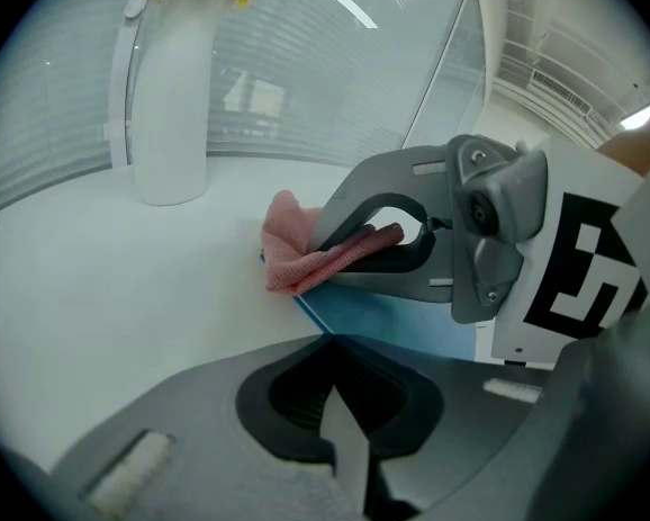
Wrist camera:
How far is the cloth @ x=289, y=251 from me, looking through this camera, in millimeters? Roughly 136 millimeters.
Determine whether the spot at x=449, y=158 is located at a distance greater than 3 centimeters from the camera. Yes.
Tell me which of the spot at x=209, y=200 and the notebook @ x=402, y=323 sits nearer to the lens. The notebook @ x=402, y=323.
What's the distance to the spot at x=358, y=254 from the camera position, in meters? Roughly 0.125 meters.
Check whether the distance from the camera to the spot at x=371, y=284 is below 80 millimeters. No.
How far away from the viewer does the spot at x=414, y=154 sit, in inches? Roughly 3.3 inches.
